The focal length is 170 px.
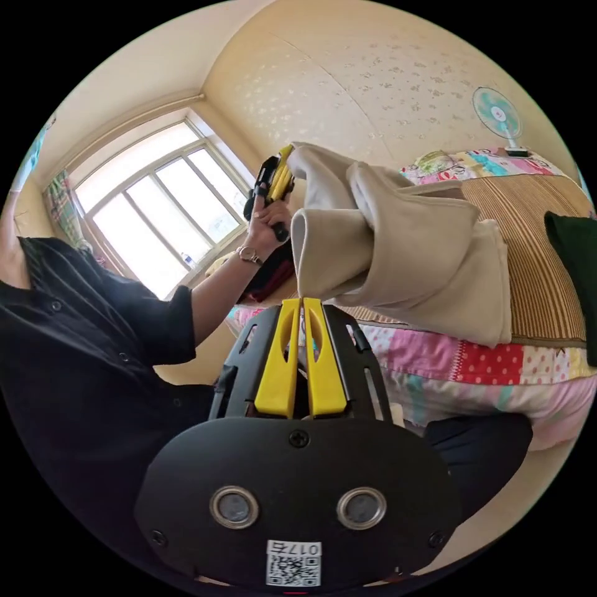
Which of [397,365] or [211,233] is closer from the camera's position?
[397,365]

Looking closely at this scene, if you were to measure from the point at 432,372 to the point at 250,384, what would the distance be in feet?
0.872

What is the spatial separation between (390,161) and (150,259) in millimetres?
2438

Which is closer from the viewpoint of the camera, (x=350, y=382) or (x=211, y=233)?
(x=350, y=382)

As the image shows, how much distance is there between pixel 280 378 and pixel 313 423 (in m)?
0.025

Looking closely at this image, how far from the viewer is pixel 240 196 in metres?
1.891

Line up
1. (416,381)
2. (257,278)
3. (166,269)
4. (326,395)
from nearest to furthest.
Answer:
(326,395) < (416,381) < (257,278) < (166,269)

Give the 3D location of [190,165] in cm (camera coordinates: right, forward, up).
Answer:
(-127.9, 142.7, 164.6)

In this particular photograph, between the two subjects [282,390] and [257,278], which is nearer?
[282,390]

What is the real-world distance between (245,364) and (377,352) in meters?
0.268

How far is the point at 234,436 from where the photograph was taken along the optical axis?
4.3cm

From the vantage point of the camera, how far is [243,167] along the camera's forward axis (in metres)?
1.670

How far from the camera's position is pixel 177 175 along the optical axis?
4.509 feet

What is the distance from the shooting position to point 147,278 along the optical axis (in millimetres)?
1321

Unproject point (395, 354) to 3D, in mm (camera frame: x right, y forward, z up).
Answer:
(160, 254, -82)

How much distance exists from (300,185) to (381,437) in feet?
7.573

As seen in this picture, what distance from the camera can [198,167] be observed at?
1.508 meters

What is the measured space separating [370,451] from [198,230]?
81.07 inches

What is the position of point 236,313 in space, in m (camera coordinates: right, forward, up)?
(-0.321, 0.867, -0.048)

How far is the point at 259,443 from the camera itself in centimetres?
4.2

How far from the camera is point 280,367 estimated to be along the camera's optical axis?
7.3 cm

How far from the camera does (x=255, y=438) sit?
0.142 feet

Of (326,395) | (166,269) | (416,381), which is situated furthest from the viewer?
(166,269)
